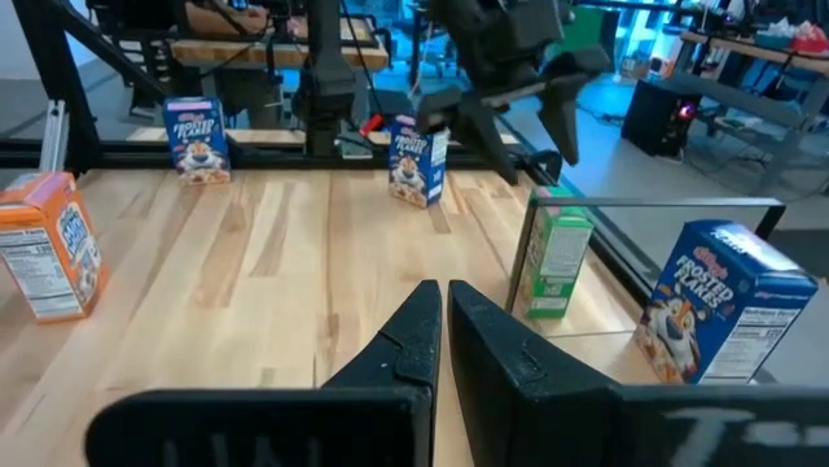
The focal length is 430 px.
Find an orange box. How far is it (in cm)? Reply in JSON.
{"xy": [49, 252], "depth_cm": 35.6}
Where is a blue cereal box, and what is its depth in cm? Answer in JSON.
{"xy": [735, 291], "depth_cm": 26.7}
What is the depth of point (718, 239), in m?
0.286
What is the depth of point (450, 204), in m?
0.648
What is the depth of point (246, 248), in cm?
51.5
